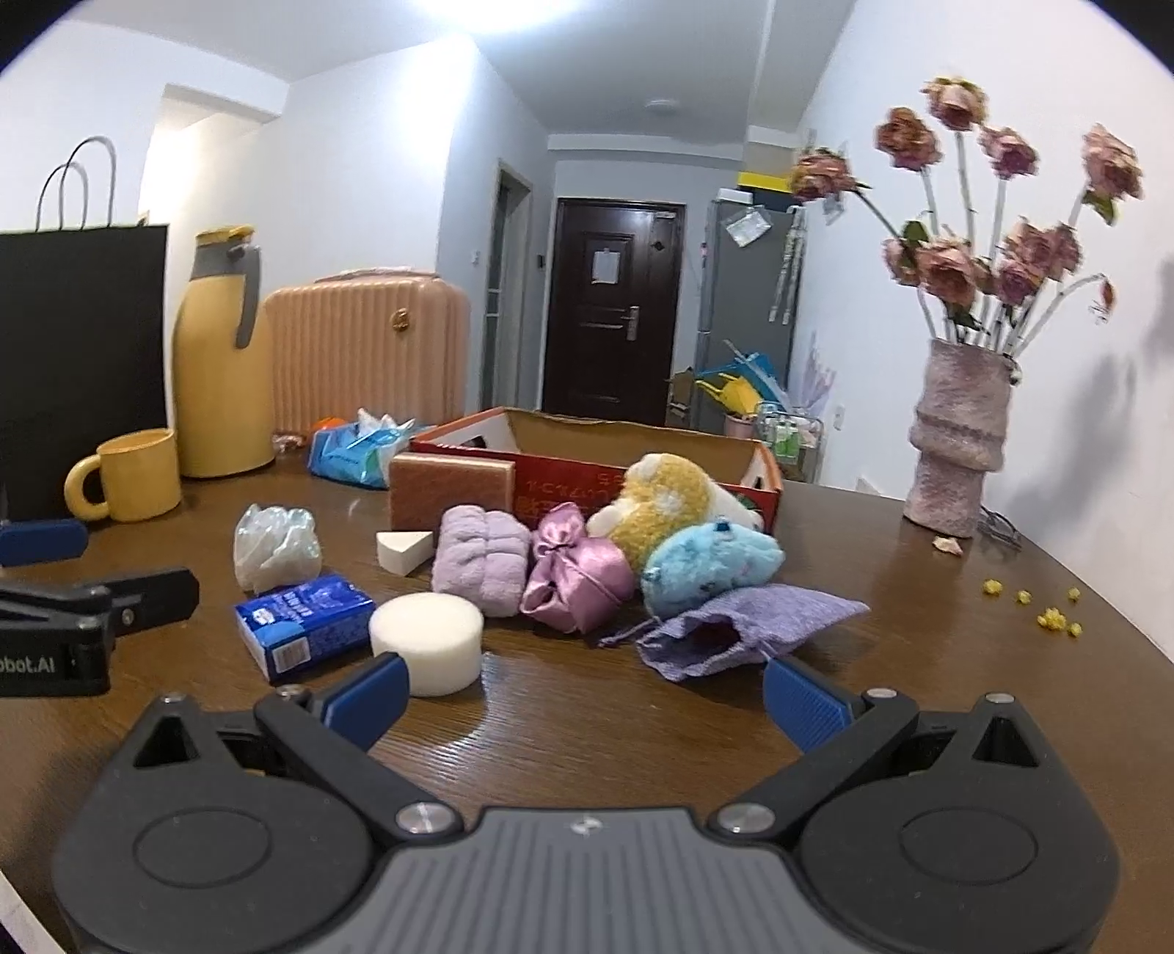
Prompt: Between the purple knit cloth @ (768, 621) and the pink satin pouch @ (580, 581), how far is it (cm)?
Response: 11.1 centimetres

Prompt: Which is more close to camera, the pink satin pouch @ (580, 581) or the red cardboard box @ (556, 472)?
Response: the pink satin pouch

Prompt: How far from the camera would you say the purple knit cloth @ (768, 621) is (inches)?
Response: 11.5 inches

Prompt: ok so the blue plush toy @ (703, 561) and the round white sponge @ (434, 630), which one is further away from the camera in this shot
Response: the blue plush toy

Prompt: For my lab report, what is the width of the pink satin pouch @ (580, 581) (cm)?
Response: 6.7 centimetres

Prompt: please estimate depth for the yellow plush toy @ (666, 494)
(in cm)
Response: 36.8 centimetres

